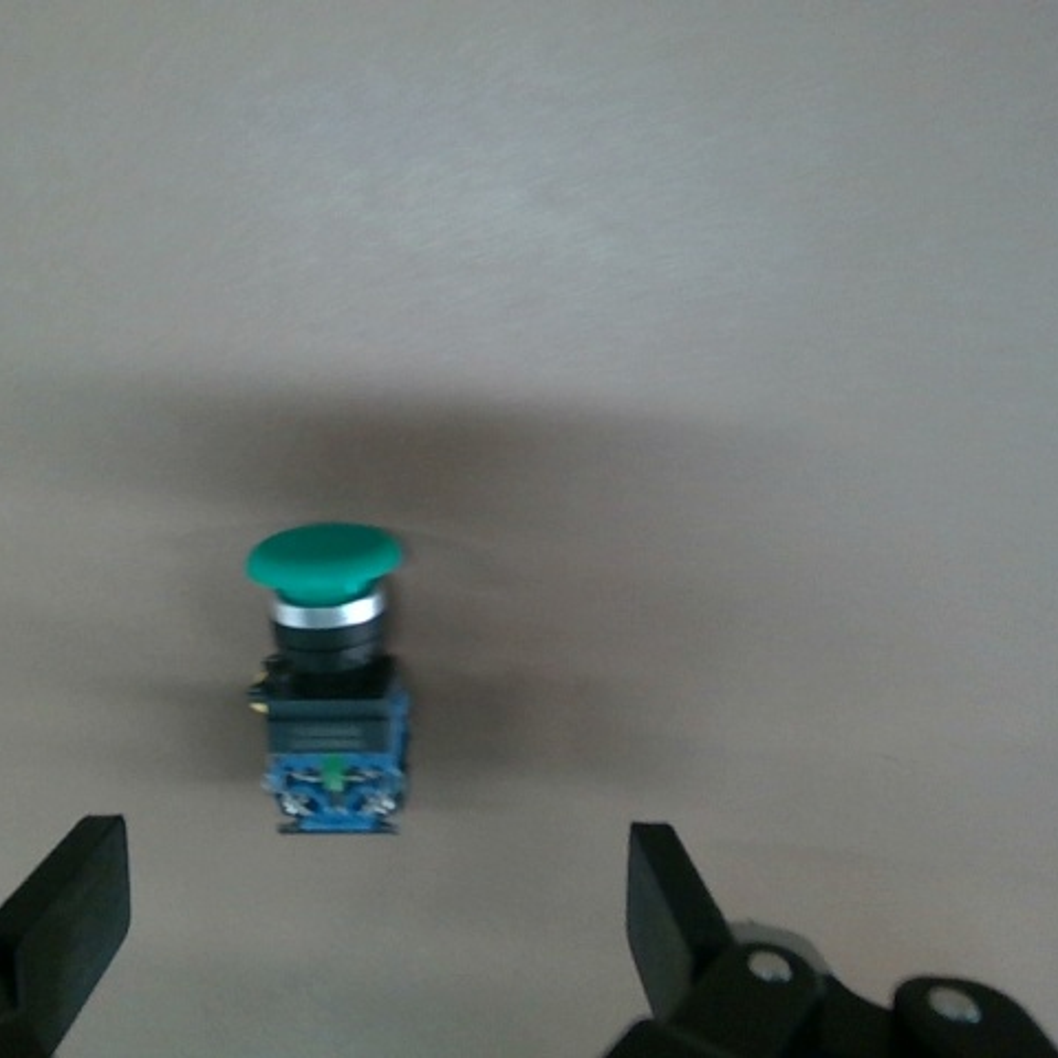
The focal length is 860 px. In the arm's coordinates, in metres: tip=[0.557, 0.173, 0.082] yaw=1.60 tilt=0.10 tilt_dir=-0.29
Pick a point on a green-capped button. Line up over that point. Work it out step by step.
Green-capped button: at (327, 563)
Where the gripper would land: (406, 703)
Offset right in the image ≈ -0.019 m
Offset up in the image ≈ 0.041 m
Image right, in the arm's axes = (cos(yaw), sin(yaw)) = (cos(1.60), sin(1.60)) = (-0.029, 1.000)
Image up, in the arm's axes = (-sin(yaw), cos(yaw)) = (-1.000, -0.029)
Move = offset right × image right + offset up × image up = -0.019 × (-0.029, 1.000) + 0.041 × (-1.000, -0.029) = (-0.040, -0.020) m
Goal = tip + move = (0.557, 0.173) + (-0.040, -0.020) = (0.517, 0.153) m
Distance to move = √((-0.040)² + (-0.020)²) = 0.045 m
Lined up before the move (within 0.02 m)? 0.045 ≥ 0.02, so no
